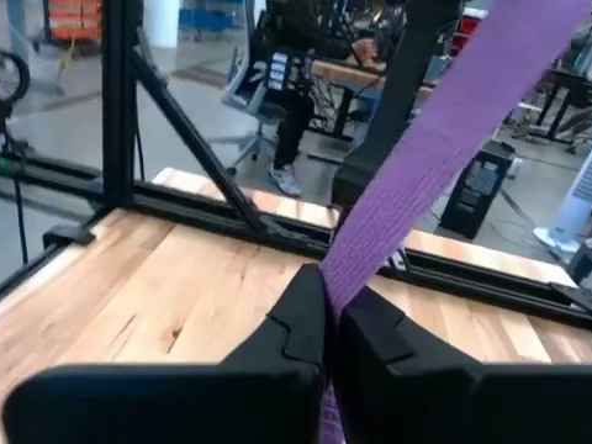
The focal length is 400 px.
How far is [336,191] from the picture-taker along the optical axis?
55.7cm

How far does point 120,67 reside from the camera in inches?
19.87

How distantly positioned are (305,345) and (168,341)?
37.6 cm

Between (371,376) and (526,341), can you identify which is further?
(526,341)

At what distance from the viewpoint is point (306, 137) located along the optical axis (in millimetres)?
3505

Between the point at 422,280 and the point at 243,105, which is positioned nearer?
the point at 422,280

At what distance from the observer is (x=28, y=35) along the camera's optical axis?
11.342ft

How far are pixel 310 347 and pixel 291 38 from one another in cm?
219.6

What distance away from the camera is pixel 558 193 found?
12.012 feet

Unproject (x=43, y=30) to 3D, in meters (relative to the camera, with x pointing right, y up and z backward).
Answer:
(-2.406, 1.830, -3.679)

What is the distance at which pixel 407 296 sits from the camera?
55.9cm

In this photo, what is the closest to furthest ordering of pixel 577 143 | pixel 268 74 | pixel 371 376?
pixel 371 376
pixel 268 74
pixel 577 143

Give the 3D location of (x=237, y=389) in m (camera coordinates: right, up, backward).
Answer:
(-0.005, -0.014, -0.034)

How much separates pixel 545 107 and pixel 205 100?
4032 mm

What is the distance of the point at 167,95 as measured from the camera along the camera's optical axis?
1.727 feet

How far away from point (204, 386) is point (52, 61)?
4.573m

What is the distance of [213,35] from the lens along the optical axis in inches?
211.96
